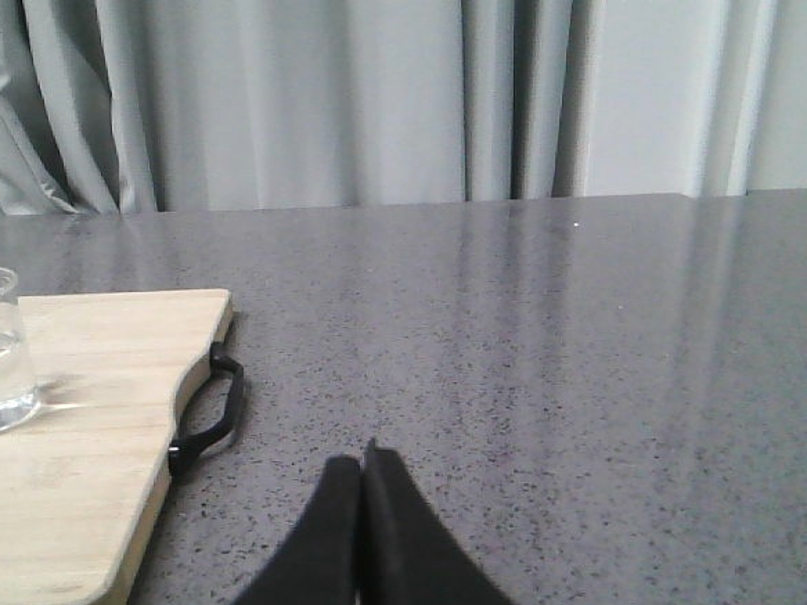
How far is the black handle near (213,417) laterally from where the fingertips are?
Answer: The left/right displacement of the black handle near (213,417) relative to the tool tip is 7.4 cm to the left.
depth from camera for the black handle near (213,417)
Answer: From where the picture was taken, the black handle near (213,417) is about 33.3 cm away.
